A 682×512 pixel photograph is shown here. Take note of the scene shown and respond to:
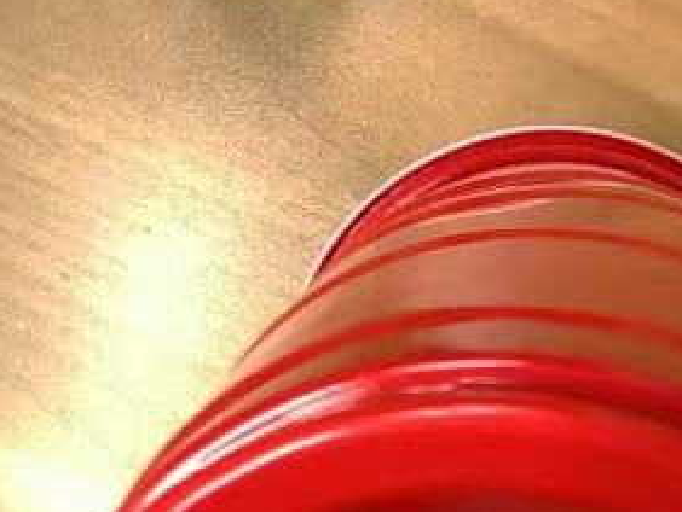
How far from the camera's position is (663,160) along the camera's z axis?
173 millimetres

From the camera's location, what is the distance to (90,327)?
200 millimetres

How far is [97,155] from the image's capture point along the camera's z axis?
200 millimetres

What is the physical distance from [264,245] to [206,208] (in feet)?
0.046

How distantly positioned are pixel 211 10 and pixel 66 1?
1.21 inches

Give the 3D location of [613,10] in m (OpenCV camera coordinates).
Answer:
(0.052, -0.047, 0.176)

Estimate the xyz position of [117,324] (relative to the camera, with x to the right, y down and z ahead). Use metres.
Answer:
(-0.045, 0.014, 0.199)

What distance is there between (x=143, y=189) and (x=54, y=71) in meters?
0.031

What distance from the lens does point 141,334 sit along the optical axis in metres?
0.198

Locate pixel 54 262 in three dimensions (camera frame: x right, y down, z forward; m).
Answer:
(-0.058, 0.001, 0.202)

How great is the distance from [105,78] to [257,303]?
5.5cm

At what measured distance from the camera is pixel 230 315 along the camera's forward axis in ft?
0.634

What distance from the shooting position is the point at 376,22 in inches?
7.36

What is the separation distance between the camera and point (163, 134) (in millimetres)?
197

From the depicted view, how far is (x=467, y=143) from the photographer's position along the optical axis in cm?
18.2

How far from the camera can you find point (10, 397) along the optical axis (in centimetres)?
20.4

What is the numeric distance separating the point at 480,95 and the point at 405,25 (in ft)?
0.066
